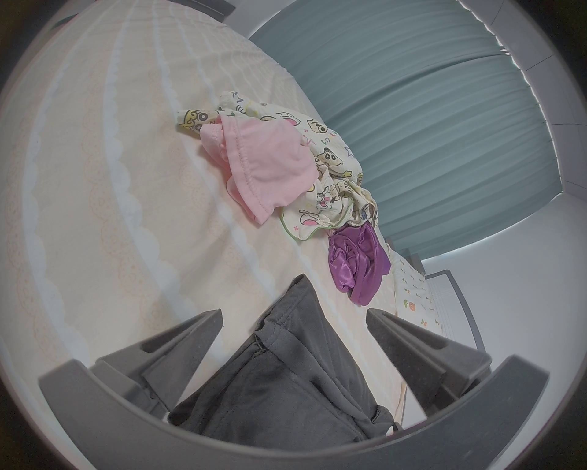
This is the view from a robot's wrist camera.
the spot at x=209, y=355-the spot at x=327, y=261 closer to camera: The spot at x=209, y=355.
the spot at x=360, y=304 depth (from camera): 31.2 centimeters.
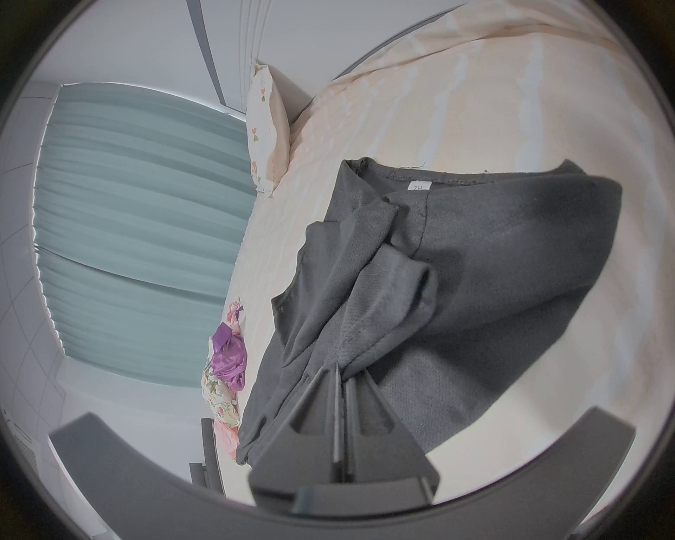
the spot at x=194, y=304-the spot at x=441, y=202 closer to camera: The spot at x=441, y=202.
the spot at x=295, y=209 depth (from camera): 33.6 centimeters.
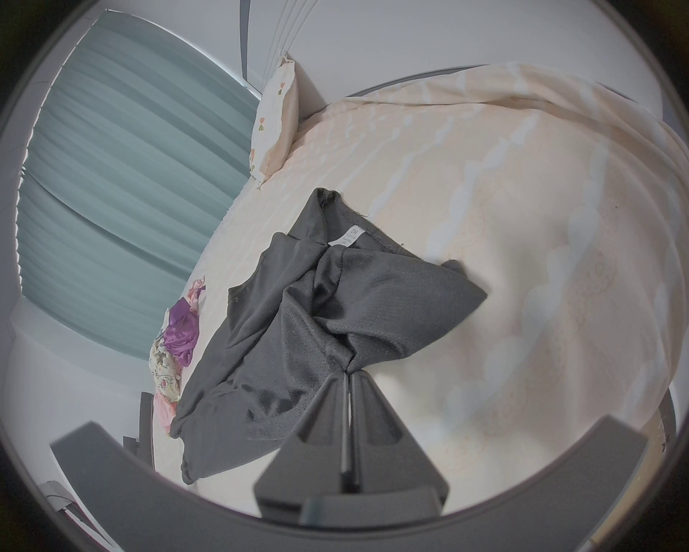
the spot at x=188, y=228-the spot at x=403, y=123 closer to camera: The spot at x=403, y=123.
the spot at x=431, y=371 depth (from camera): 8.4 centimeters.
